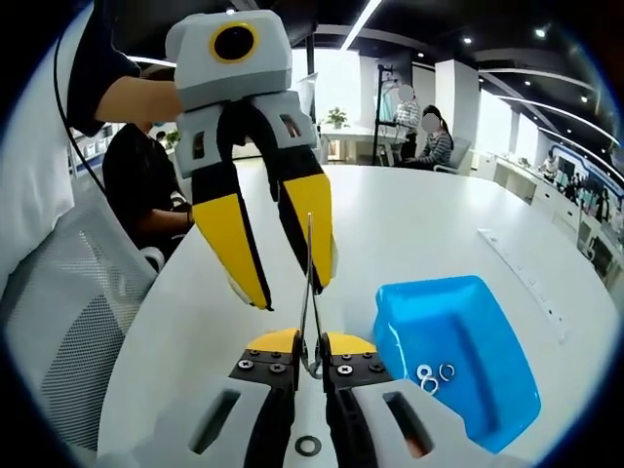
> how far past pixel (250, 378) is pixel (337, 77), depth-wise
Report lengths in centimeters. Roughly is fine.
by 309 cm
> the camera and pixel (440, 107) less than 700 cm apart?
Yes
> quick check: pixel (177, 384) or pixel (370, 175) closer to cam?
Pixel (177, 384), by the look of it.
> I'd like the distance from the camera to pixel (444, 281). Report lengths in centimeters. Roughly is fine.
About 16 cm.
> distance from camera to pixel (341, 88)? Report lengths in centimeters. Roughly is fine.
It's 328 cm away.
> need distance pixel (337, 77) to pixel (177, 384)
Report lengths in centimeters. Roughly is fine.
454 cm or so.
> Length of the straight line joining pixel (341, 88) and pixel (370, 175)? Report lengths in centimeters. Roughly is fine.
My estimate is 389 cm.
